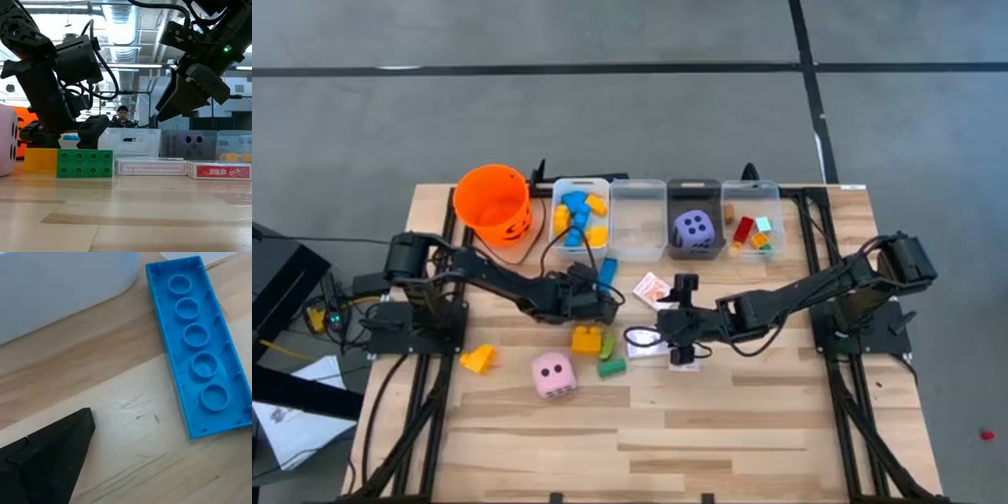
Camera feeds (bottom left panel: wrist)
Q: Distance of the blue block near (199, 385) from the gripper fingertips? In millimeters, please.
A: My estimate: 22 mm.
